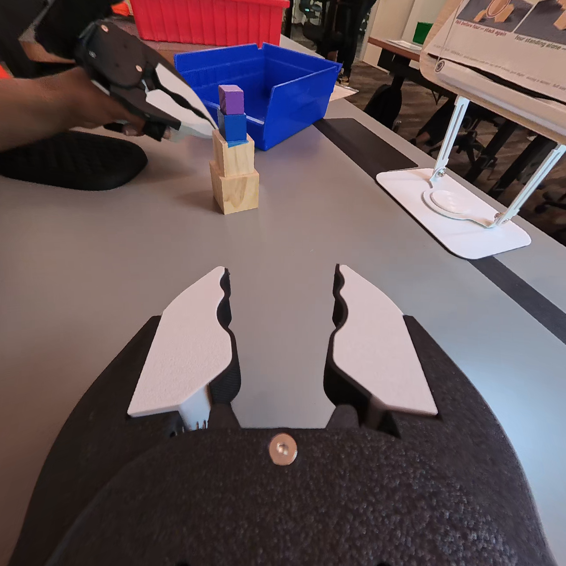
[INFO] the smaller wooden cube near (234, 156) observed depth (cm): 28
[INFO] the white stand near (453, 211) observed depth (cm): 38
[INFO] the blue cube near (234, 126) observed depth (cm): 26
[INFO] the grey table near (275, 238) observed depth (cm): 31
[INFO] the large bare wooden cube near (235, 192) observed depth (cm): 31
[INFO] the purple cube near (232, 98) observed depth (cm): 24
